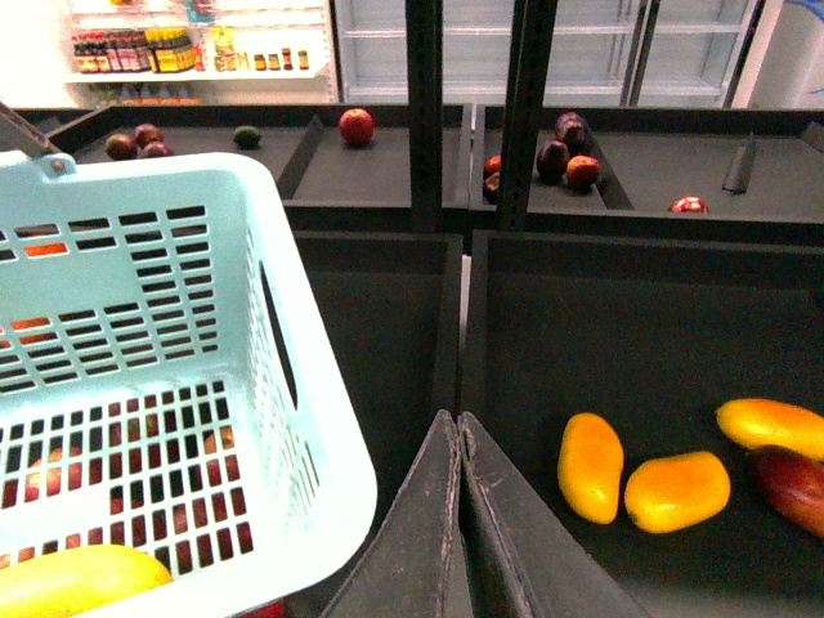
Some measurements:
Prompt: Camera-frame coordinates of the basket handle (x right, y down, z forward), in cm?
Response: [-22.4, -10.4, 28.7]

